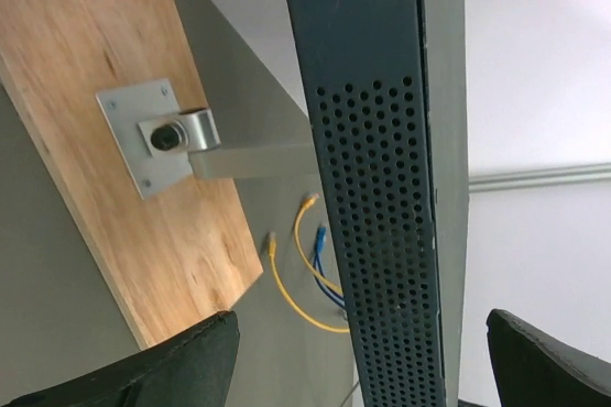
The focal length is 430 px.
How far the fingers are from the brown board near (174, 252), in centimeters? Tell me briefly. The gap is 36.5cm.
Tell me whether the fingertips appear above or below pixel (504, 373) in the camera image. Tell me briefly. In the camera image, the fingertips are above pixel (504, 373).
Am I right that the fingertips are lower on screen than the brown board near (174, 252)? Yes.
